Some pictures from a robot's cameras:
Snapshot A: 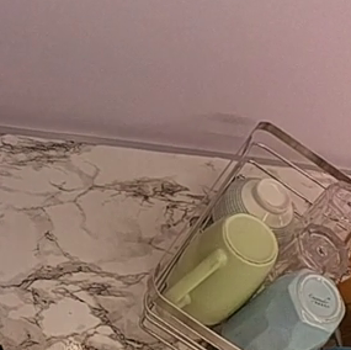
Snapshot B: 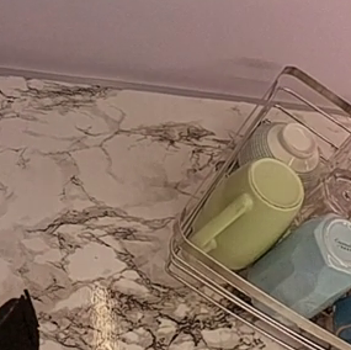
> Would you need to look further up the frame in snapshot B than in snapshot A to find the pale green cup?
yes
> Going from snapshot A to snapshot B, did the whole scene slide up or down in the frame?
up
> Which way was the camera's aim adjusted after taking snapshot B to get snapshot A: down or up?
up
